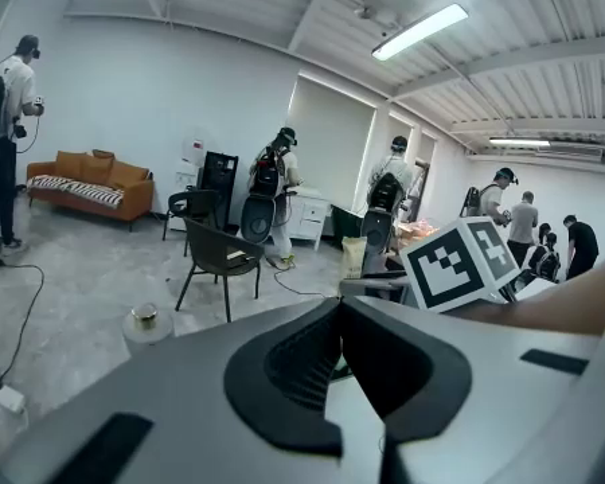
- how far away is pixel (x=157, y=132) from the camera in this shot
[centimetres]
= 214.8
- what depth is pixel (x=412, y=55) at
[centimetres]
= 163.0
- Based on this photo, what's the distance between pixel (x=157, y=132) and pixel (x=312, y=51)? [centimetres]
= 237.2
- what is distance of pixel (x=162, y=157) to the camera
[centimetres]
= 229.0
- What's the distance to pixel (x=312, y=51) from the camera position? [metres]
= 2.057
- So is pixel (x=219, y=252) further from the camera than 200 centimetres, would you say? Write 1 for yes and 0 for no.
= 0
